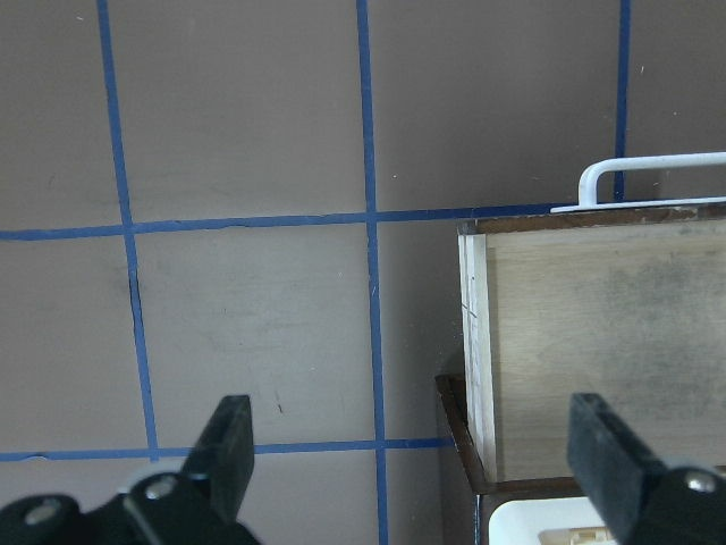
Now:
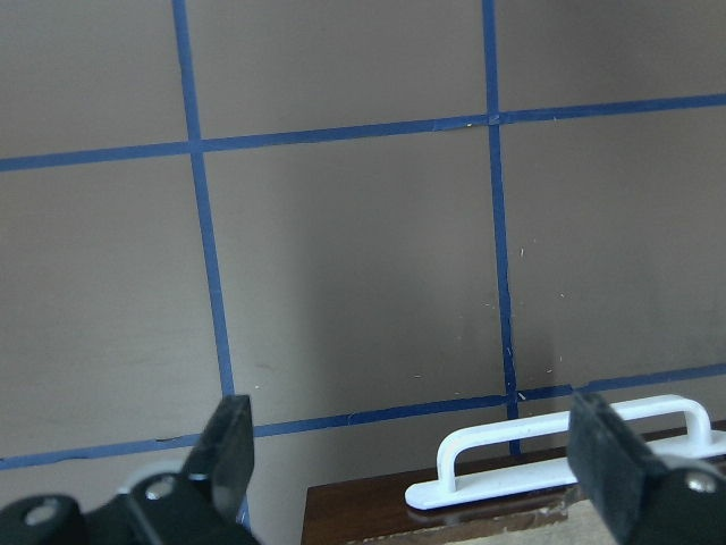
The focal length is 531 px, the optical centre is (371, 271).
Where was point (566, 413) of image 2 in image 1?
[694, 156]
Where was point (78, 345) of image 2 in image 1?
[247, 127]
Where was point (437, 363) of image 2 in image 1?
[554, 168]
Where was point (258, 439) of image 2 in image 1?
[391, 224]
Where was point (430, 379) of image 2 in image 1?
[546, 182]
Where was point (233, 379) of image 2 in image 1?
[374, 168]
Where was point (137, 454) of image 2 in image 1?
[289, 228]
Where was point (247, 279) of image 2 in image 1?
[394, 78]
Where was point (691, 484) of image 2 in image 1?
on the gripper
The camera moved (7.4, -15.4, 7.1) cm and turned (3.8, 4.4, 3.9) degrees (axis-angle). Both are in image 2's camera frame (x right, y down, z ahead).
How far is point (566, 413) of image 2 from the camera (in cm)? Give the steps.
Same point in image 1: (694, 156)
Lens distortion: small
Without the rotation = (694, 156) rotated by (-3.8, -4.4, -3.9) degrees = (630, 177)
Disparity in y = 177 - 413 = -236 px
Pixels from centre = 177 - 271 = -94 px
Depth = (focal length · move down - pixels from centre · move ahead) / disparity = (531 · (-15.4) - (-94) · 7.1) / (-236) = (-8177.4 - (-667.4)) / (-236) = -7510 / (-236) = 31.8 cm
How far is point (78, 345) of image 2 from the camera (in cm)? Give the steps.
Same point in image 1: (247, 127)
Lens distortion: small
Without the rotation = (247, 127) rotated by (-3.8, -4.4, -3.9) degrees = (197, 172)
Disparity in y = 172 - 345 = -173 px
Pixels from centre = 172 - 271 = -99 px
Depth = (focal length · move down - pixels from centre · move ahead) / disparity = (531 · (-15.4) - (-99) · 7.1) / (-173) = (-8177.4 - (-702.9)) / (-173) = -7474.5 / (-173) = 43.2 cm
